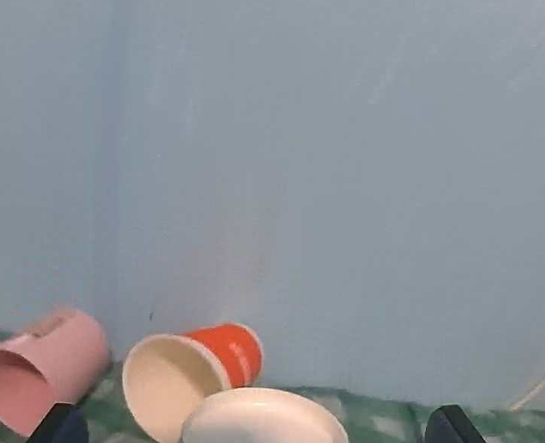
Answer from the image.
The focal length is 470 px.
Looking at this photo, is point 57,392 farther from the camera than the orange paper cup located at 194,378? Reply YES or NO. NO
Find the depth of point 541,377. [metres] 0.395 m
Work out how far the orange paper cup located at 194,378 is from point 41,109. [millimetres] 270 mm
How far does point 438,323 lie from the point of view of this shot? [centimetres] 39.2 cm
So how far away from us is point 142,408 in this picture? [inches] 12.6 in
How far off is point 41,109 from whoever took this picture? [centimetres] 37.6 cm
